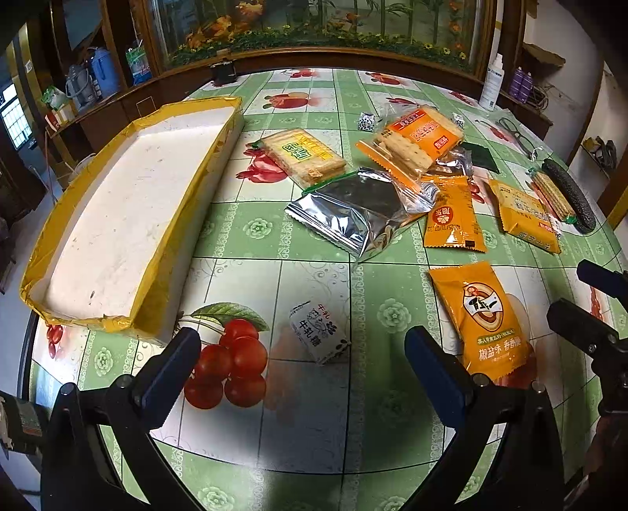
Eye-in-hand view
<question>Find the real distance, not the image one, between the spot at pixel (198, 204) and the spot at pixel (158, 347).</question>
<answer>10.5cm</answer>
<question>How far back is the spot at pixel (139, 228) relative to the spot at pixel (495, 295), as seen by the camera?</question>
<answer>5.4cm</answer>
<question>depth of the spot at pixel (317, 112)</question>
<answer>30.3cm</answer>
